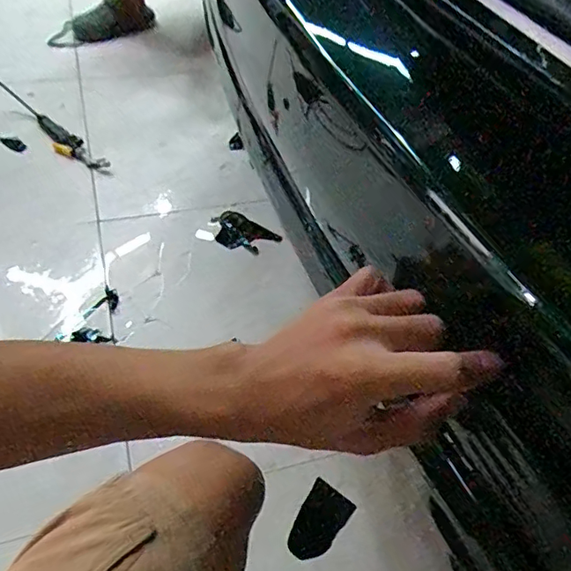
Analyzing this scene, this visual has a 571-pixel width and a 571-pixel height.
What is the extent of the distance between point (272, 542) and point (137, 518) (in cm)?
34.5

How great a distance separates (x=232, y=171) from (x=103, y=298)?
0.443 m

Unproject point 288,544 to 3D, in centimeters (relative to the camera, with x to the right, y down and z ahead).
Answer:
(0.4, 35.0, 73.0)

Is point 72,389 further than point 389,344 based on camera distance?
Yes

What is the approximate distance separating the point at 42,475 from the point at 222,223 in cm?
58.0

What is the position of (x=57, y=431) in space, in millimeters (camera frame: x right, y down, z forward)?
(-127, 81, 301)

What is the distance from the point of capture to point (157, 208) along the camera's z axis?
111.7cm

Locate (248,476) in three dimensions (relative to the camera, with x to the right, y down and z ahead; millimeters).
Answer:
(-35, 182, 515)

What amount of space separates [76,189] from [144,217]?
0.156 m

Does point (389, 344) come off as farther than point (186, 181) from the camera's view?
No

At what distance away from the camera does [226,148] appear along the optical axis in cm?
128.9

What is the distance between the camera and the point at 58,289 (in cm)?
109.6

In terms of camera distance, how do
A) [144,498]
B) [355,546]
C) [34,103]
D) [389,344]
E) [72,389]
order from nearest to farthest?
[389,344], [72,389], [144,498], [355,546], [34,103]

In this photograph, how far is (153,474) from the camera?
478mm

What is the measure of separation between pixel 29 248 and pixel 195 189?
360 mm

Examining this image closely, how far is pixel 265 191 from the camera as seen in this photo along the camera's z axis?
3.820ft

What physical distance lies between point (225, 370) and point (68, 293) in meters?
0.909

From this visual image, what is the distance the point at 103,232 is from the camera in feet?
3.655

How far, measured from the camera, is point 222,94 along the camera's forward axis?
130.8cm

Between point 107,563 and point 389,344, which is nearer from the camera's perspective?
point 389,344

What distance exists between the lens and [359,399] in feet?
0.841

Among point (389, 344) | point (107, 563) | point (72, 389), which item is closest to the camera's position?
point (389, 344)

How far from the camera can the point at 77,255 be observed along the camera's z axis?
3.578 feet
